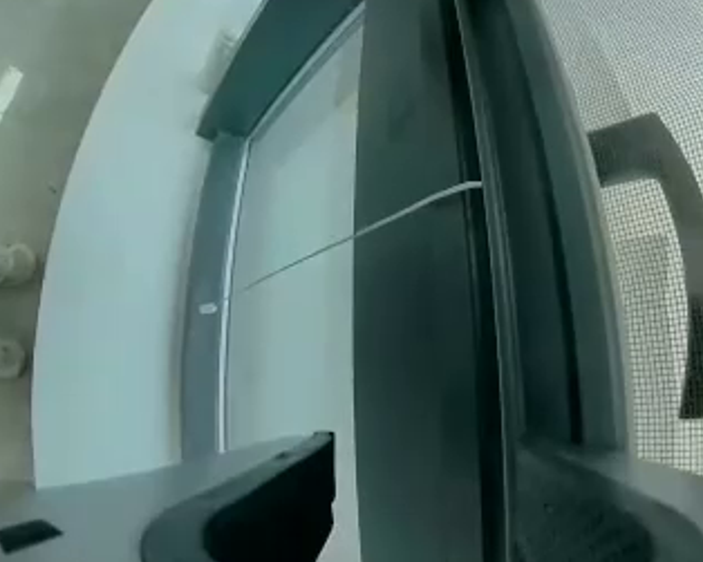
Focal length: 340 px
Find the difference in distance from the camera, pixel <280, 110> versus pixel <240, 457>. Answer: Around 571 mm.
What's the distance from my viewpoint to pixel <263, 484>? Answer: Around 75 mm.
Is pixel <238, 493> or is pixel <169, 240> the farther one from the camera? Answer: Pixel <169, 240>.
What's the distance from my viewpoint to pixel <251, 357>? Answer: Around 611 mm.
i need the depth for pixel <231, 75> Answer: Around 573 mm.
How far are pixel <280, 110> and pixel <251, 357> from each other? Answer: Around 487 mm.
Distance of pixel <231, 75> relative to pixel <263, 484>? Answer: Around 691 mm.
